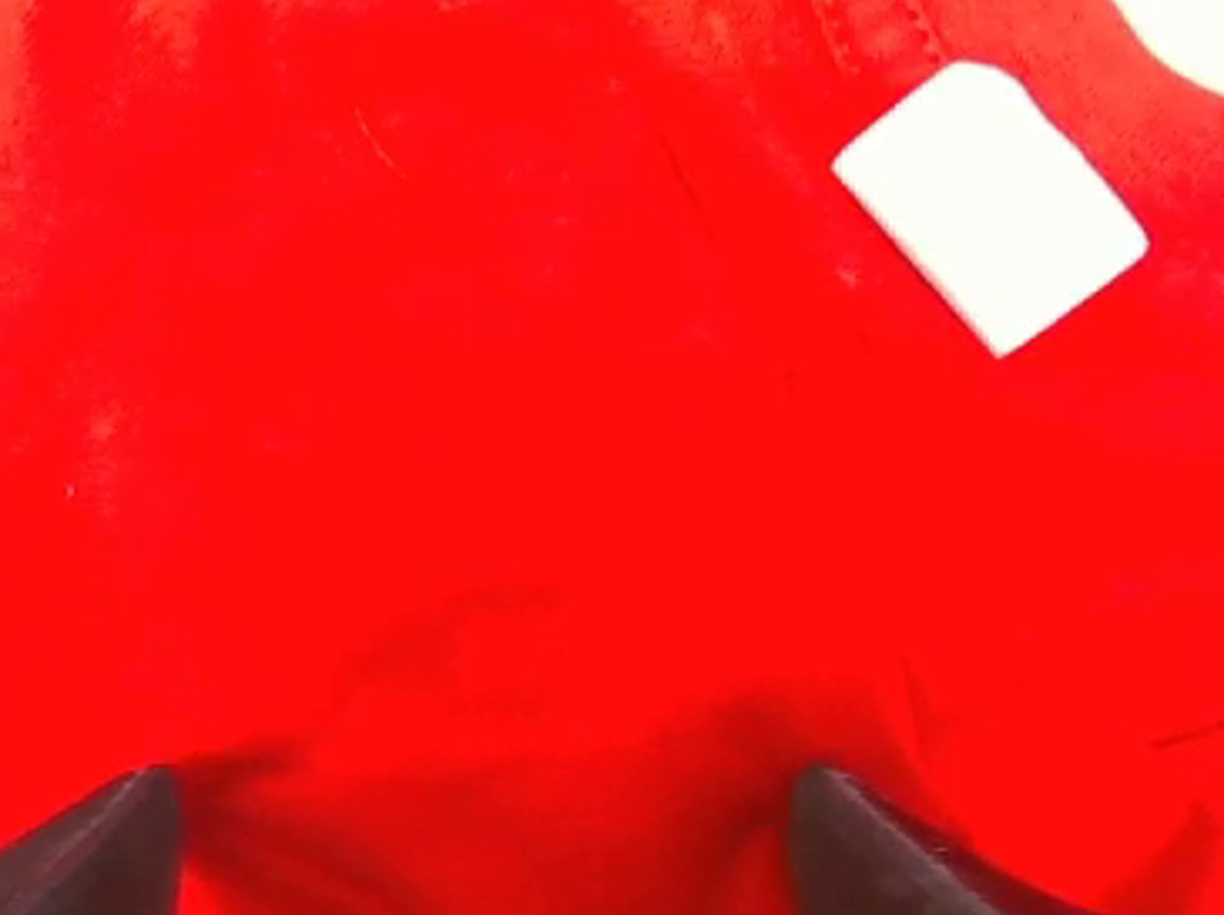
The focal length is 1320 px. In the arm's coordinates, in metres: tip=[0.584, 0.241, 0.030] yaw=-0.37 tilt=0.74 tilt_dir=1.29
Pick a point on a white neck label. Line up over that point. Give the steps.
White neck label: at (990, 202)
Going straight down, the gripper lands at: (480, 792)
Offset right in the picture ~ 0.054 m
Offset up in the picture ~ 0.064 m
Picture right, in the arm's axes = (cos(yaw), sin(yaw)) = (cos(-0.37), sin(-0.37)) = (0.932, -0.362)
Picture up, in the arm's axes = (-sin(yaw), cos(yaw)) = (0.362, 0.932)
Move = offset right * picture right + offset up * picture up = 0.054 * (0.932, -0.362) + 0.064 * (0.362, 0.932) = (0.073, 0.040) m
New position = tip + move = (0.584, 0.241) + (0.073, 0.040) = (0.657, 0.281) m
Length of the move = sqrt(0.073**2 + 0.040**2) = 0.083 m
Lined up before moving (within 0.02 m)? 0.083 >= 0.02, so no
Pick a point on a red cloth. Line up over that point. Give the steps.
Red cloth: at (51, 296)
Going straight down, the gripper lands at: (480, 792)
Offset right in the picture ~ -0.050 m
Offset up in the picture ~ 0.056 m
Picture right, in the arm's axes = (cos(yaw), sin(yaw)) = (cos(-0.37), sin(-0.37)) = (0.932, -0.362)
Picture up, in the arm's axes = (-sin(yaw), cos(yaw)) = (0.362, 0.932)
Move = offset right * picture right + offset up * picture up = -0.050 * (0.932, -0.362) + 0.056 * (0.362, 0.932) = (-0.026, 0.070) m
New position = tip + move = (0.584, 0.241) + (-0.026, 0.070) = (0.558, 0.311) m
Length of the move = sqrt((-0.026)**2 + 0.070**2) = 0.075 m
Lined up before moving (within 0.02 m)? 0.075 >= 0.02, so no
